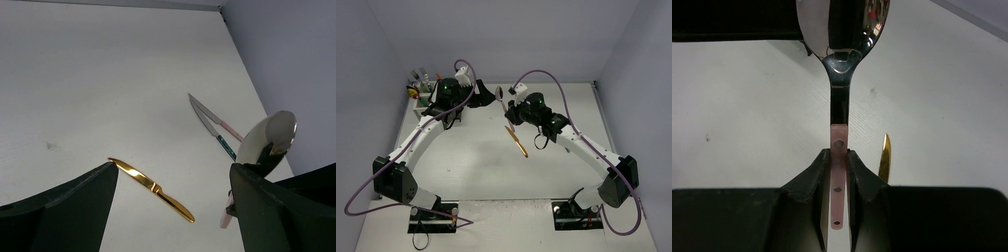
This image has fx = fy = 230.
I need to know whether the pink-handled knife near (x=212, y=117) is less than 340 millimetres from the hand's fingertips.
no
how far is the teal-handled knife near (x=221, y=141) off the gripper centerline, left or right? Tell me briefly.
105 millimetres right or so.
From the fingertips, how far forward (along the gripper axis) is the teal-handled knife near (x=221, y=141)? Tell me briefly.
Close to 283 millimetres.
